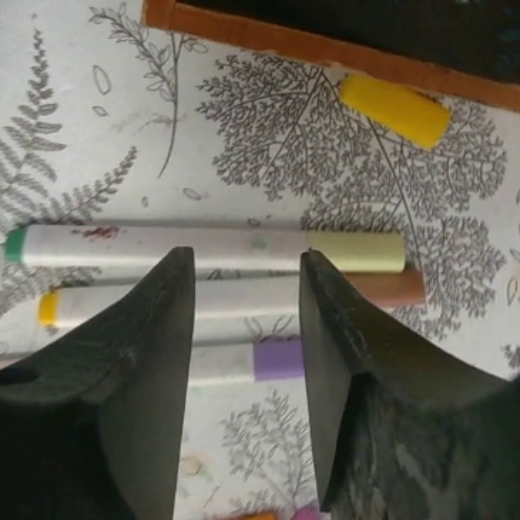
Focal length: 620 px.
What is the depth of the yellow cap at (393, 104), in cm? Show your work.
Real span: about 3.4 cm
Edges: (347, 79), (444, 133)
Span in pixels = sqrt((444 - 347)^2 + (133 - 79)^2) = 111 px
Depth = focal length * real span / span in pixels = 620 * 3.4 / 111 = 19.0 cm
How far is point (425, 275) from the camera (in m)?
0.203
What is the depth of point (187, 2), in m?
0.132
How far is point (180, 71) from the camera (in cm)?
18.1
